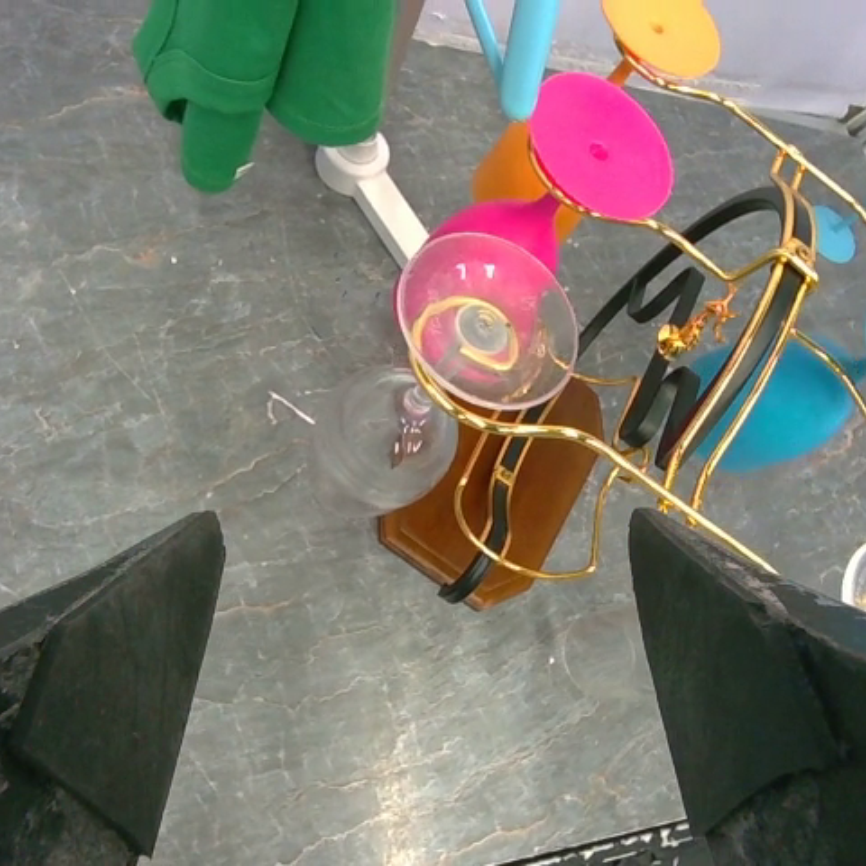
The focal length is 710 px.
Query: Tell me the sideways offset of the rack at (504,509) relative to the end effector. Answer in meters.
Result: Close to 0.051 m right.
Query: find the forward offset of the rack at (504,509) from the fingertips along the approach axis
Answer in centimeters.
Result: About 18.0 cm along the axis.
